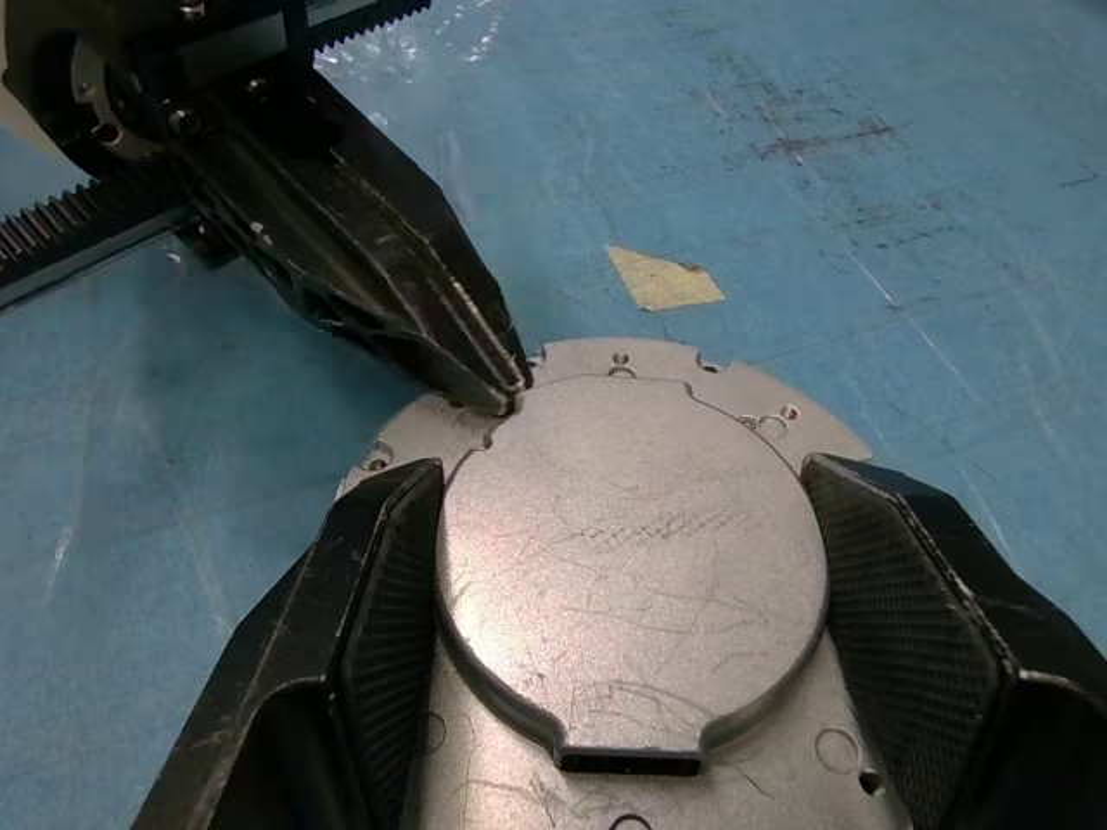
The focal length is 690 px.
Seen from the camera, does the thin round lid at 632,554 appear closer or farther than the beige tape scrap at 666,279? closer
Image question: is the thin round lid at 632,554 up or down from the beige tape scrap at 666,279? down
